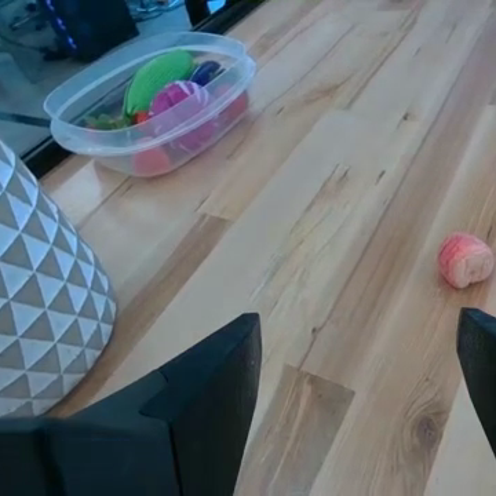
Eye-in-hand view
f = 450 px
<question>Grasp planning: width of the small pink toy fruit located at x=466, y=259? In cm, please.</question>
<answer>Just about 2.9 centimeters.</answer>
